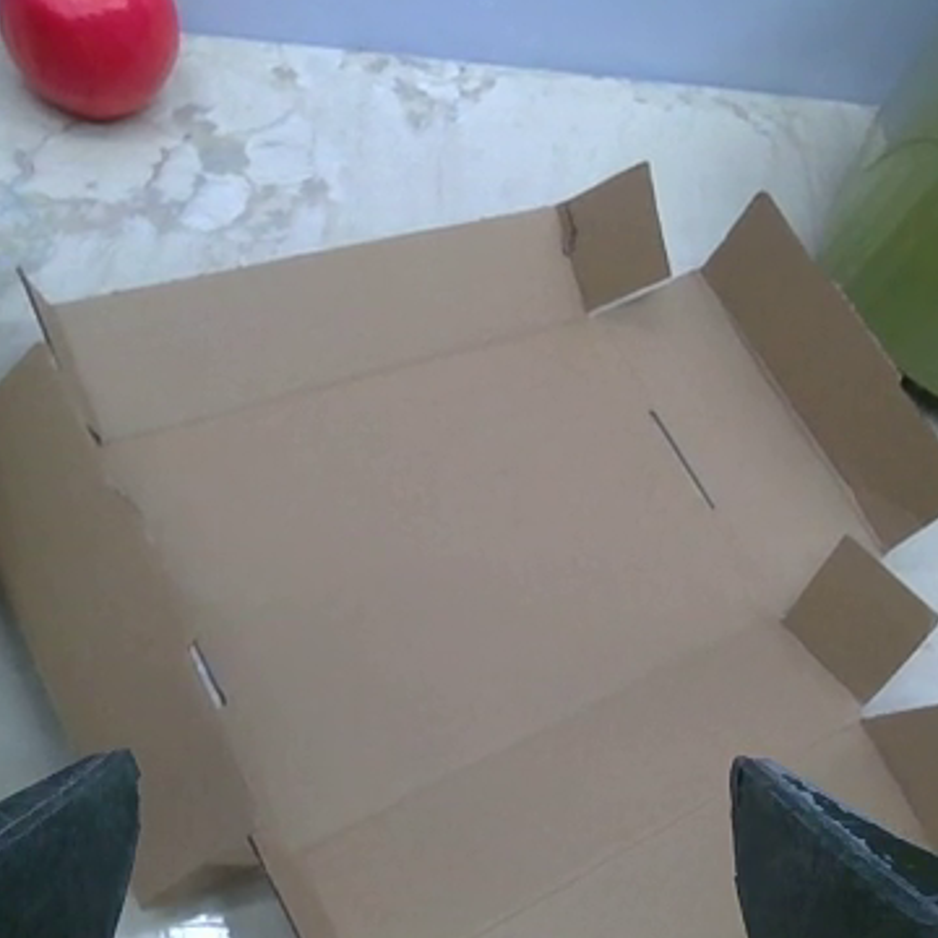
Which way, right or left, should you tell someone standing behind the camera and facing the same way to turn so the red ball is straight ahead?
Left.

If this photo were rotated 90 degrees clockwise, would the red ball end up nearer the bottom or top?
Top.

